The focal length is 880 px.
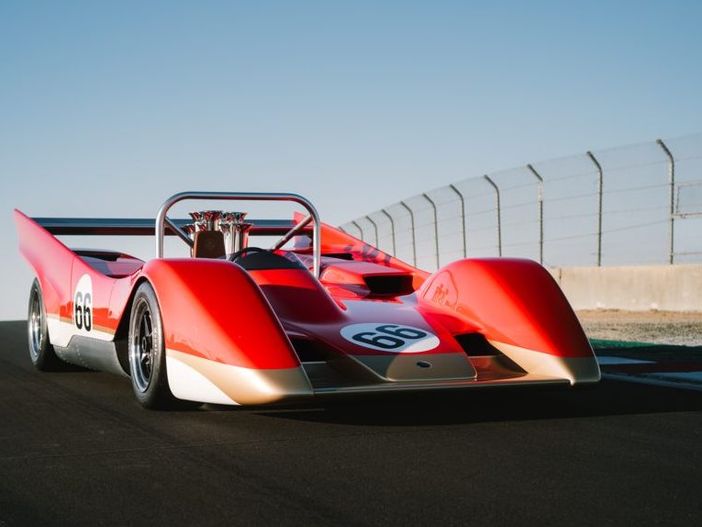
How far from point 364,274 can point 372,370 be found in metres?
1.86

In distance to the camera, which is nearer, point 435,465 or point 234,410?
point 435,465

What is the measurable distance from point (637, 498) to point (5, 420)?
305 centimetres

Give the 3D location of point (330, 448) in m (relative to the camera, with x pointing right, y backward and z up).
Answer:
(-0.08, -3.66, -0.77)

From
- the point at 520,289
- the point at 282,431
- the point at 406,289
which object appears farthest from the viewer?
the point at 406,289

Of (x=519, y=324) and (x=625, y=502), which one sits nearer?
(x=625, y=502)

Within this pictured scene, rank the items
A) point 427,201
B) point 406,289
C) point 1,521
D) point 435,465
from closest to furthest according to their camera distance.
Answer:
point 1,521
point 435,465
point 406,289
point 427,201

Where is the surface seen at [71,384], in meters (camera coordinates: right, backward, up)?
(-1.89, -5.92, -0.81)

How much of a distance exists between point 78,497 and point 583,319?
1129cm

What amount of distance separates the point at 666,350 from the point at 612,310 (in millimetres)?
5899

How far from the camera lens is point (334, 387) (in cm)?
386

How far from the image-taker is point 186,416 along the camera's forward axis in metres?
4.49

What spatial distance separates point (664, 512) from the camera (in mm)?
2732

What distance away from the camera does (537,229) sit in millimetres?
14133

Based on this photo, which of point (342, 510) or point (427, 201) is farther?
point (427, 201)

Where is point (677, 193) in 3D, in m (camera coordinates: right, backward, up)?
(4.52, -12.17, 0.97)

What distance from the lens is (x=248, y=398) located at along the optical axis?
3833mm

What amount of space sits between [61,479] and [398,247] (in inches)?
602

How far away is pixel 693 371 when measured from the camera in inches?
245

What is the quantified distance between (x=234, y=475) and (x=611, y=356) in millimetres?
5080

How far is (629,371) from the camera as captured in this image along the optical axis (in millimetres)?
6385

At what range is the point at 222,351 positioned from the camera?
13.0 feet

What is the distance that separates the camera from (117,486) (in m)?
3.02
